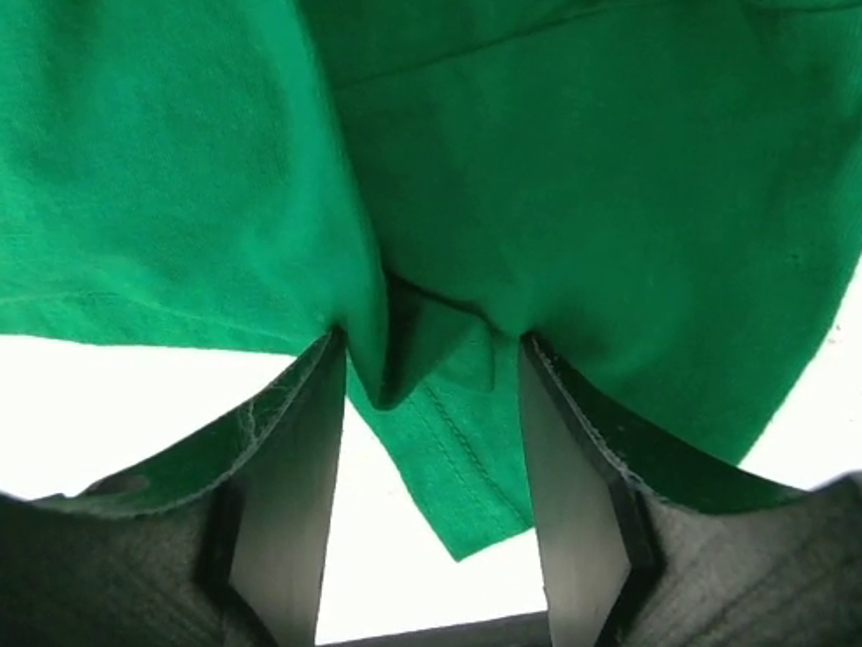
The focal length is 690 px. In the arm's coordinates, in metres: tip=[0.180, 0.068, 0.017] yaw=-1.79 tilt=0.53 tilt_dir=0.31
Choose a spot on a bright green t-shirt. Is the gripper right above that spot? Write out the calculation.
Bright green t-shirt: pixel (495, 98)
Going straight down, the gripper lands at: (430, 352)
Gap right in the image: about 0.013 m
Gap up in the image: about 0.056 m
Image right, in the arm's axes = (cos(yaw), sin(yaw)) = (cos(-1.79), sin(-1.79)) = (-0.217, -0.976)
Image up, in the arm's axes = (-sin(yaw), cos(yaw)) = (0.976, -0.217)
Move = gap right * image right + gap up * image up = 0.013 * (-0.217, -0.976) + 0.056 * (0.976, -0.217) = (0.052, -0.025) m
Target = tip + move = (0.180, 0.068) + (0.052, -0.025) = (0.232, 0.043) m
Distance to move = sqrt(0.052^2 + (-0.025)^2) = 0.058 m
Lined up (within 0.02 m)? 0.058 >= 0.02, so no
